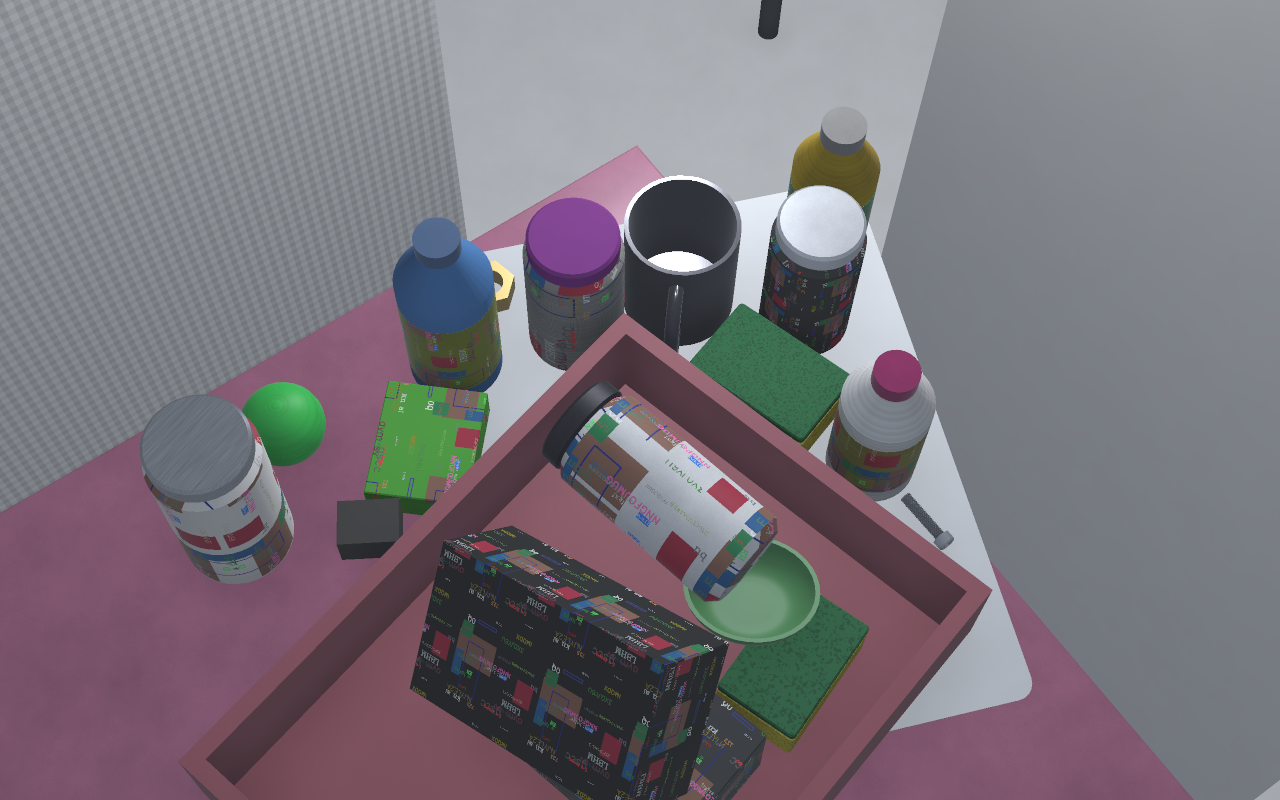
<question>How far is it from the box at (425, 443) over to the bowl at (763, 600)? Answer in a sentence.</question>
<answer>A string stretched from the box at (425, 443) to the bowl at (763, 600) would measure 25.0 centimeters.</answer>
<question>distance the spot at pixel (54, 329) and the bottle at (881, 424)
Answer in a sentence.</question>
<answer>Measured in 3D, the distance from the spot at pixel (54, 329) to the bottle at (881, 424) is 87.1 centimeters.</answer>
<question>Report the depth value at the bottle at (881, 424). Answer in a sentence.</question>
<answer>From the lens, the bottle at (881, 424) is about 110.6 centimeters away.</answer>
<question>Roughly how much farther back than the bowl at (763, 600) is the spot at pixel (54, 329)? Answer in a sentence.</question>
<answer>The depth of the spot at pixel (54, 329) exceeds that of the bowl at (763, 600) by 51.4 centimeters.</answer>
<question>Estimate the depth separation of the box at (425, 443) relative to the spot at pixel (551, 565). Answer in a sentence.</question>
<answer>From the viewpoint, the box at (425, 443) is farther than the spot at pixel (551, 565) by approximately 16.6 centimeters.</answer>
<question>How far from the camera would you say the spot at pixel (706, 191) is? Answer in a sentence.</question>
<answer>The range from the camera to the spot at pixel (706, 191) is 120.0 centimeters.</answer>
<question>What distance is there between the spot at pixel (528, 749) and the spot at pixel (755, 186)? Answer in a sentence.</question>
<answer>The distance of the spot at pixel (528, 749) from the spot at pixel (755, 186) is about 141.9 centimeters.</answer>
